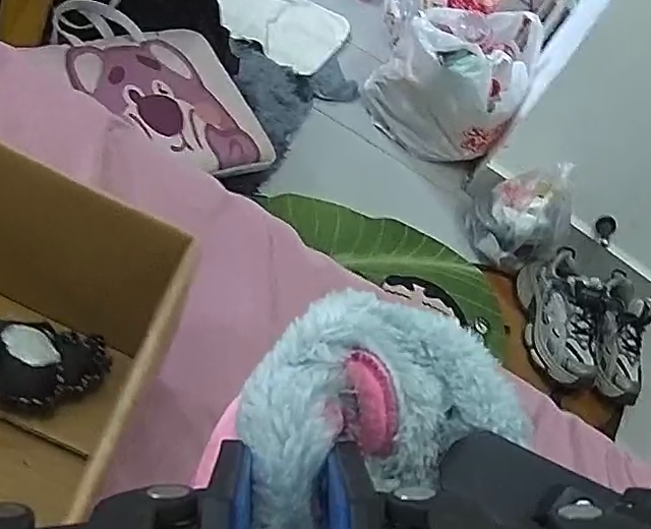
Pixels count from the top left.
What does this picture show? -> A robot gripper holds a fluffy light blue item over a pink surface beside an open cardboard box, with bags, shoes and a leaf-shaped mat on the floor beyond.
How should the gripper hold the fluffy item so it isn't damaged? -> Gently but firmly, without pulling the fur
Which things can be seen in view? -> Fluffy blue item, cardboard box, black stitched item, bear-face bag, plastic bags, leaf-shaped mat, sneakers
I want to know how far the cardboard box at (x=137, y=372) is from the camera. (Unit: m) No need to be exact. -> 0.26 m
